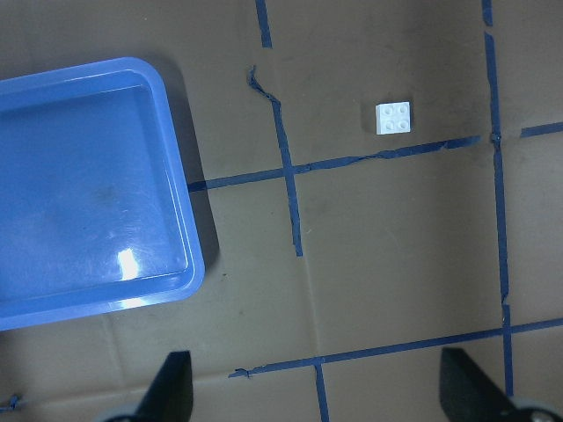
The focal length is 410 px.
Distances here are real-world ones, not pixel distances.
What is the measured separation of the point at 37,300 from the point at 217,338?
0.724ft

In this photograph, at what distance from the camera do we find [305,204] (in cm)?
46.8

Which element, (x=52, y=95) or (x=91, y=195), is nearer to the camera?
(x=52, y=95)

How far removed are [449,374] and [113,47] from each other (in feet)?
1.458

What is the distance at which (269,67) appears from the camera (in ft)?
1.441

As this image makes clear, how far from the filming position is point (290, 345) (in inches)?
19.75

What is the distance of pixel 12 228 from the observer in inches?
18.47

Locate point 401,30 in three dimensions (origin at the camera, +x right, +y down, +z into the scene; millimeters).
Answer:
(123, -190, 434)

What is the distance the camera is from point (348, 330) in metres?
0.499

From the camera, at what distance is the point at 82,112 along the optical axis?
0.446 meters

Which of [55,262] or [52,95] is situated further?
[55,262]

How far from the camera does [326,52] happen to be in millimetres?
437

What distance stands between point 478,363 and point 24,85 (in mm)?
610

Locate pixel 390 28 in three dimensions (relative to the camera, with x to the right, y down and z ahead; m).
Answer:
(0.110, -0.192, 0.434)

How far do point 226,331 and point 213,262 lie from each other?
3.50 inches

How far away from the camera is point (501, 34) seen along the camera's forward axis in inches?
17.17
